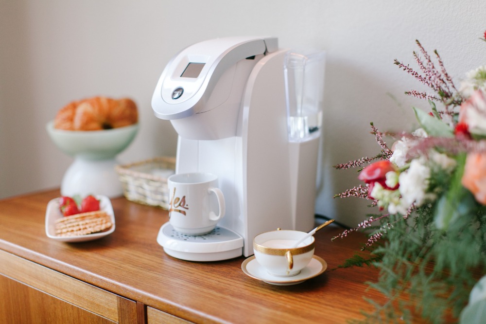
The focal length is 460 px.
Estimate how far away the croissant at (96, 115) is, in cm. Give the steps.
Edge pixels: (57, 113), (138, 113)
Actual size ≈ 21.8 cm
Size in pixels = 138 − 57 = 81 px
Distance = focal length × actual size / size in pixels = 460 × 21.8 / 81 = 123.8 cm
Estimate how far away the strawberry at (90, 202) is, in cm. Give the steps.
Edge pixels: (81, 203), (99, 203)
Actual size ≈ 4.3 cm
Size in pixels = 99 − 81 = 18 px
Distance = focal length × actual size / size in pixels = 460 × 4.3 / 18 = 109.9 cm
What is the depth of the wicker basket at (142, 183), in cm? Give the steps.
Edge pixels: (116, 169), (175, 169)
Actual size ≈ 15.1 cm
Size in pixels = 175 − 116 = 59 px
Distance = focal length × actual size / size in pixels = 460 × 15.1 / 59 = 117.7 cm
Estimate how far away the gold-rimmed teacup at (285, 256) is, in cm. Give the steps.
Edge pixels: (253, 249), (314, 249)
Actual size ≈ 9.4 cm
Size in pixels = 314 − 253 = 61 px
Distance = focal length × actual size / size in pixels = 460 × 9.4 / 61 = 70.9 cm
